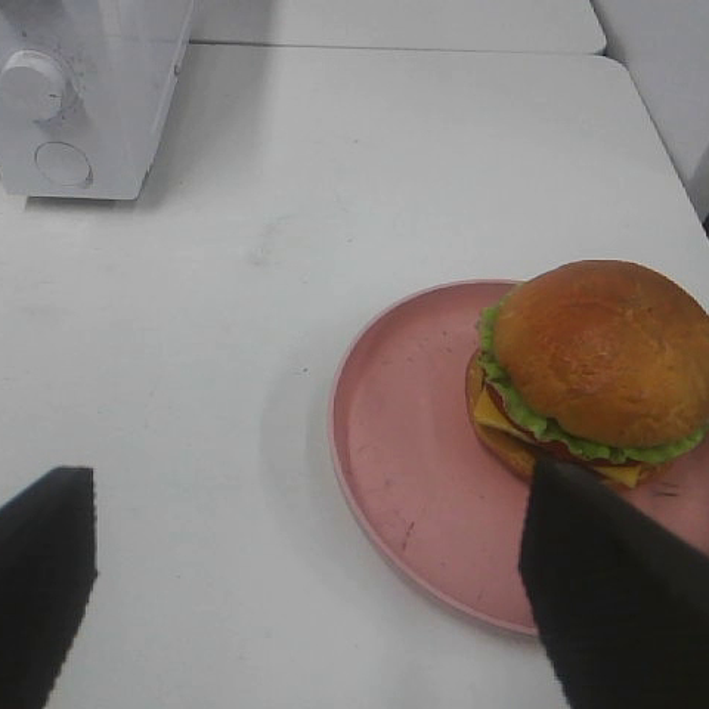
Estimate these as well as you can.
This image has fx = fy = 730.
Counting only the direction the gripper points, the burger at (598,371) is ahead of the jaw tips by 18.7 cm.
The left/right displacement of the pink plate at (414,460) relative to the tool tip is 6.0 cm right.
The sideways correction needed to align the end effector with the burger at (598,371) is 12.8 cm right.
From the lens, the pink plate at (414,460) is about 39.3 cm away.
